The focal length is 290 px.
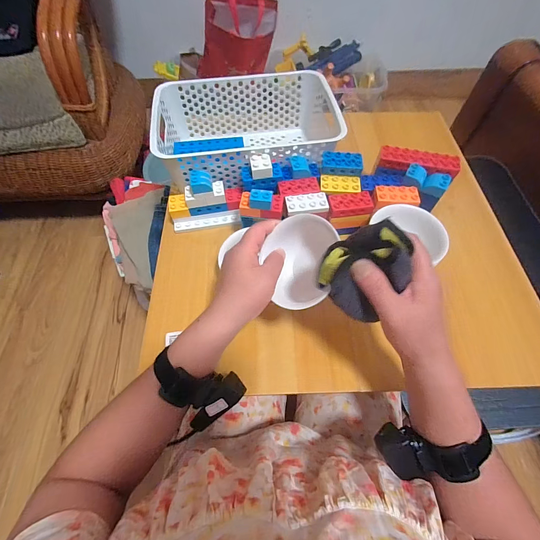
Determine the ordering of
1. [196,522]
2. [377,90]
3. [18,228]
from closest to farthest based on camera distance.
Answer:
[196,522] → [18,228] → [377,90]

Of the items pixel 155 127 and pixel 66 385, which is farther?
pixel 66 385

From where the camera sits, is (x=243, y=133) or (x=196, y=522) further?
(x=243, y=133)

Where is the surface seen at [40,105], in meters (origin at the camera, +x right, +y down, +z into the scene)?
(-0.634, -0.455, 0.799)

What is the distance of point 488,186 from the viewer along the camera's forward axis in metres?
0.845

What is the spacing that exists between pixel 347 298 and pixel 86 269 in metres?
1.036

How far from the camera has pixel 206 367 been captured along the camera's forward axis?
12.41 inches

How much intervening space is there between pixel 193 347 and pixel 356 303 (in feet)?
0.580

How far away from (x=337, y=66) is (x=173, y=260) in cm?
125.4

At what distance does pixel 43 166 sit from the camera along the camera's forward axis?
0.861 m

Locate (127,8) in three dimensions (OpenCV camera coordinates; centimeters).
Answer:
(-57.1, -104.4, 115.7)

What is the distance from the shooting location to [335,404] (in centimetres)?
44.5

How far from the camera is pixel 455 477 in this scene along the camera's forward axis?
11.02 inches

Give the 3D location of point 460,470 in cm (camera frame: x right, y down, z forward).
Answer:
(18.3, 19.3, 27.9)

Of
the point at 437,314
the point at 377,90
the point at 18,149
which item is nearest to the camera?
the point at 437,314

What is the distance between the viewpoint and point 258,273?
319 millimetres

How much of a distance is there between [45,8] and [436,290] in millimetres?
1032

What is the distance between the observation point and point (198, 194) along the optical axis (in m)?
0.460

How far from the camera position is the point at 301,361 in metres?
0.399

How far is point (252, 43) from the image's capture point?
102.4 centimetres

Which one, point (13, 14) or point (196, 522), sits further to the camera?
point (13, 14)

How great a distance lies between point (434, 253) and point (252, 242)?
25.7cm

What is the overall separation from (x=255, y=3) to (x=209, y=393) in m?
1.287
